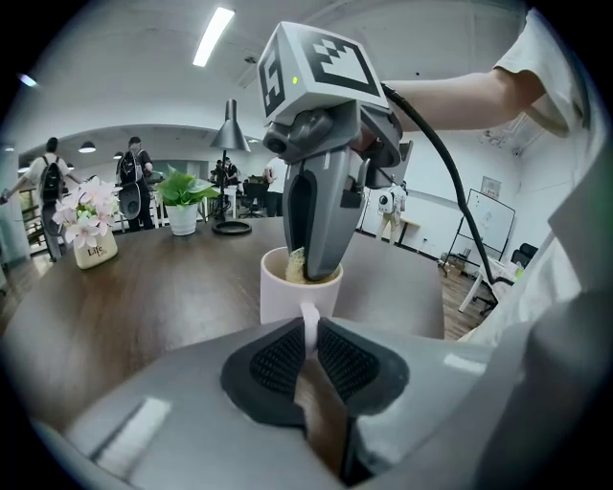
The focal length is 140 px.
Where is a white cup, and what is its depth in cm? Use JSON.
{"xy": [283, 300], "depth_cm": 11.8}
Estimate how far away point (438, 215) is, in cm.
254.9
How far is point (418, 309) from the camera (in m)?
0.22
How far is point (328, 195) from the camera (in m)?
0.09
